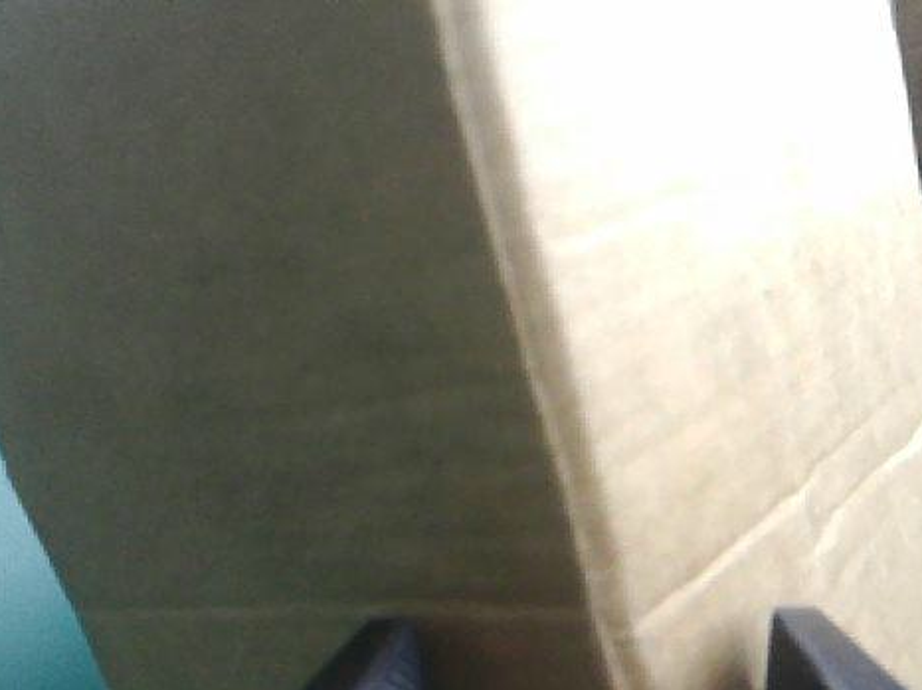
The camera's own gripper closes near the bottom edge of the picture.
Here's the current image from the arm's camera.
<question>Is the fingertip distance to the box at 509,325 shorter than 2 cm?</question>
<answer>no</answer>
